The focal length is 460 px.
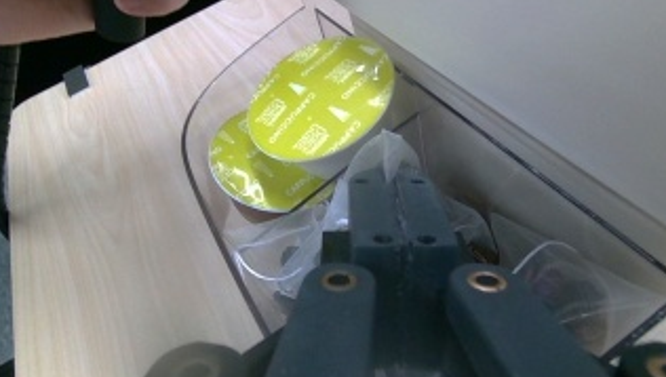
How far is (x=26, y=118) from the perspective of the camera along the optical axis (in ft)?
1.39

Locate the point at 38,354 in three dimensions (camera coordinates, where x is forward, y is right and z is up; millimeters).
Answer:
(256, -161, -91)

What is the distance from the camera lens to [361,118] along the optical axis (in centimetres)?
14.2

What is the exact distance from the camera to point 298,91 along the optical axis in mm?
157

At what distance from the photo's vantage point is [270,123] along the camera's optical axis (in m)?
0.16

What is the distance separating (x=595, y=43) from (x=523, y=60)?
0.058 feet

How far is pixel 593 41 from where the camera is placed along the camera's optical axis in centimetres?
8.1

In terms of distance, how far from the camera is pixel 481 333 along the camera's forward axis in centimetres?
6.0

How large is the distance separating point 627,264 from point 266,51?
34.7 centimetres

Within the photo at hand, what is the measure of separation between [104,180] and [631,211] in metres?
0.34

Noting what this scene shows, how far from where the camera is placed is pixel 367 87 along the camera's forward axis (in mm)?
147

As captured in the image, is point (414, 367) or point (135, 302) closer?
point (414, 367)

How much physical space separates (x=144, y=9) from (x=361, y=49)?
118mm

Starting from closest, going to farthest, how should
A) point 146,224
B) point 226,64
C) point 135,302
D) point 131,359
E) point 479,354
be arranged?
point 479,354
point 131,359
point 135,302
point 146,224
point 226,64

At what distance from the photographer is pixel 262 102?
163 millimetres

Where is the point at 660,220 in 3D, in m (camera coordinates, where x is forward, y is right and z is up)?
(0.084, 0.062, -0.006)

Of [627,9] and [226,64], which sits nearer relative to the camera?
[627,9]

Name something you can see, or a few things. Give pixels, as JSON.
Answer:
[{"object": "tray", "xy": [207, 125]}]
